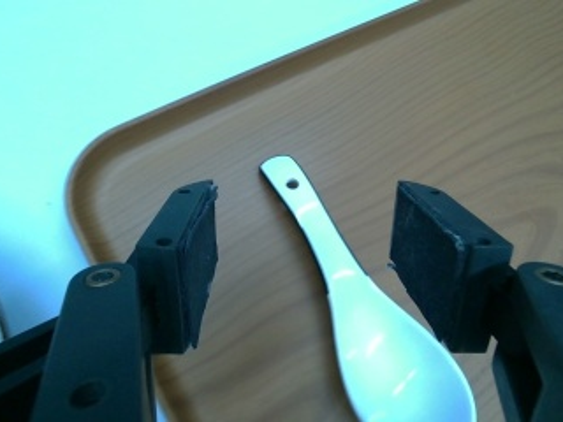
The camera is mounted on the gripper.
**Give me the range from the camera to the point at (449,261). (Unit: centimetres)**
around 8.0 centimetres

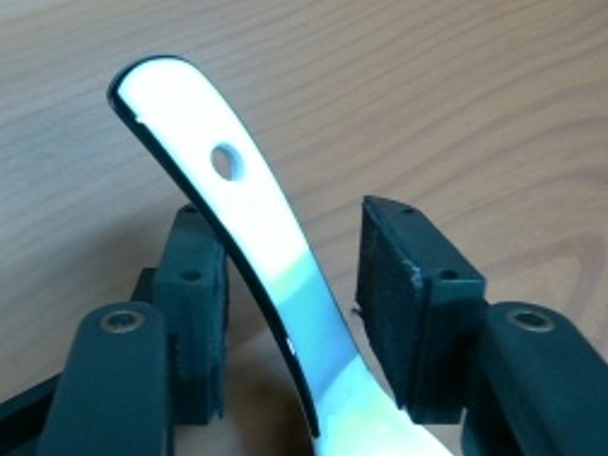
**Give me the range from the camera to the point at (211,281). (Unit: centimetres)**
around 7.3 centimetres

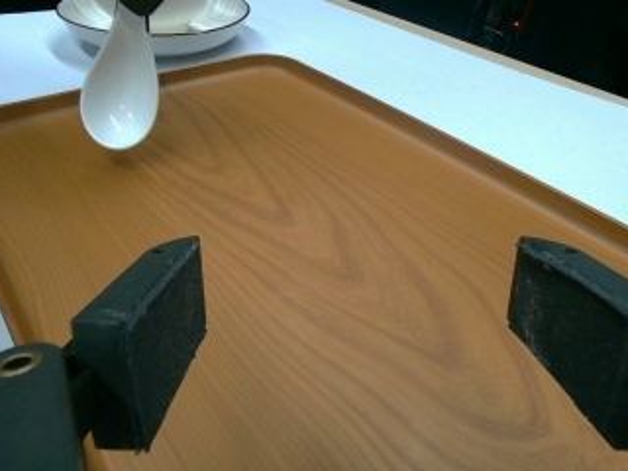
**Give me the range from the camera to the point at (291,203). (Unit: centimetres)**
around 23.6 centimetres

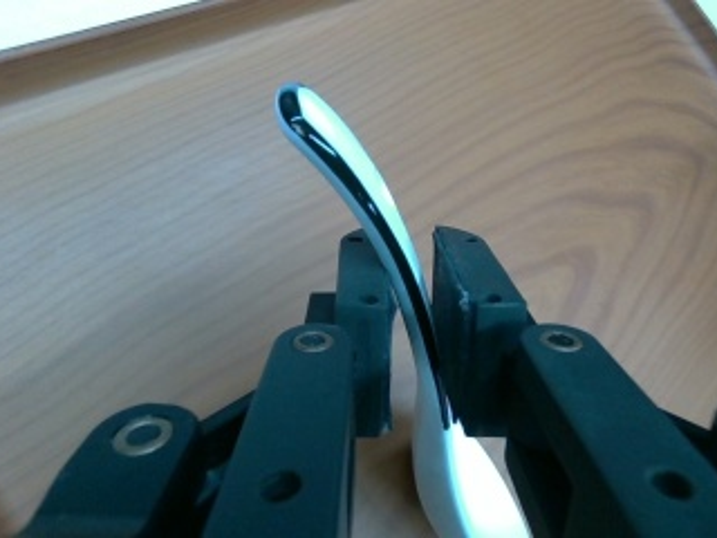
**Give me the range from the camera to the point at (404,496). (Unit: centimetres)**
around 13.2 centimetres

